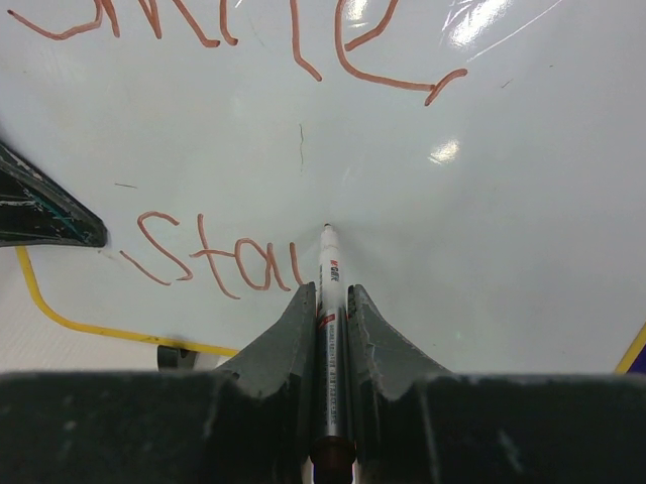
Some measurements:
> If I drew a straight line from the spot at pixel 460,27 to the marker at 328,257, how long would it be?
10.1 cm
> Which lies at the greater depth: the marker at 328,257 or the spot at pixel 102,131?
the spot at pixel 102,131
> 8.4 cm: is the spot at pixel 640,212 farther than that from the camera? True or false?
true
